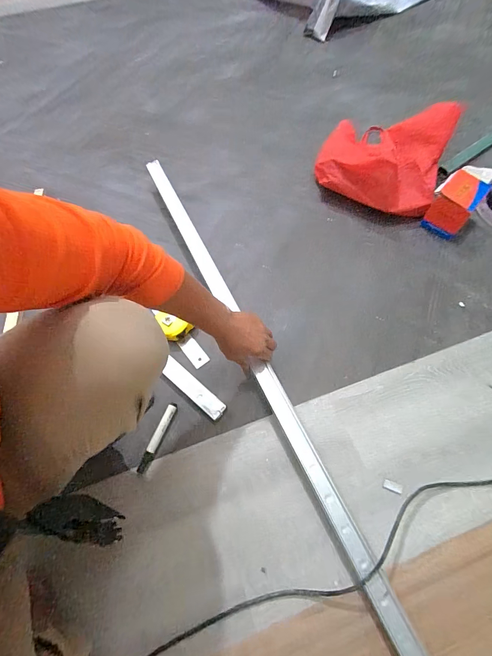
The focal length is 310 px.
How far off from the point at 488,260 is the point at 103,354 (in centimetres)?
91.3

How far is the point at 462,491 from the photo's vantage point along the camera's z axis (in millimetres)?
556

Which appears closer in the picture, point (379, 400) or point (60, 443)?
point (60, 443)

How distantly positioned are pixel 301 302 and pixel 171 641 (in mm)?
673

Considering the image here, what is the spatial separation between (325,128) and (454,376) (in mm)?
877

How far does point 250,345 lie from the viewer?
22.31 inches

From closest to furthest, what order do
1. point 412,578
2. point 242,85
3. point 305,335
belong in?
point 412,578
point 305,335
point 242,85

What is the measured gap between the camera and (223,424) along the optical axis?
62.7 centimetres

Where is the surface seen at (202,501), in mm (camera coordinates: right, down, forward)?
(-83, 328, 580)

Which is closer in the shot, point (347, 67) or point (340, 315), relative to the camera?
point (340, 315)

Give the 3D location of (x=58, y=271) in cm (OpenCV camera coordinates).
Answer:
(-17.5, -5.2, 28.6)

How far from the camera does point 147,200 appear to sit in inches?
36.96

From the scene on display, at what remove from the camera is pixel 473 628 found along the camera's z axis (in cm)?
47.4

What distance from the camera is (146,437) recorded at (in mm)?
638

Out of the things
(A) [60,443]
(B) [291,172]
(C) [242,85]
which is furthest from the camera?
(C) [242,85]

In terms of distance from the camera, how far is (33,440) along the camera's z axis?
30.6cm

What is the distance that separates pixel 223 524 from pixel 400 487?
33.2 cm

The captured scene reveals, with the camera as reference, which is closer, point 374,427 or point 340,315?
point 374,427

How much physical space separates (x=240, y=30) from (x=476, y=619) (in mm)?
2036

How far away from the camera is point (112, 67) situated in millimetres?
1189

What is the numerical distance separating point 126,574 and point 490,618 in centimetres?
58.6

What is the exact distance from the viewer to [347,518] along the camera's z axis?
512mm

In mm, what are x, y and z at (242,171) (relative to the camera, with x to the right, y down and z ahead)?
(-10, -499, 981)
